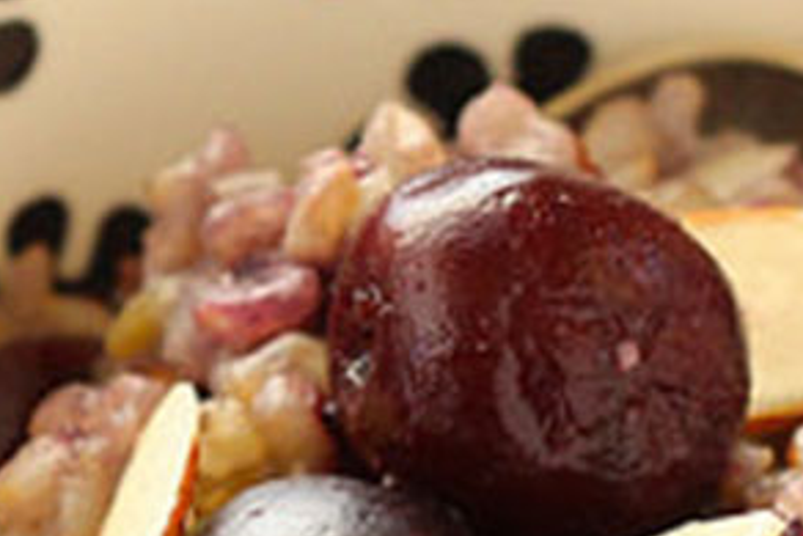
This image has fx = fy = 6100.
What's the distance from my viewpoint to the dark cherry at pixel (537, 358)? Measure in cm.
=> 34.4 centimeters
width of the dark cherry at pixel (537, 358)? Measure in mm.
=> 20 millimeters
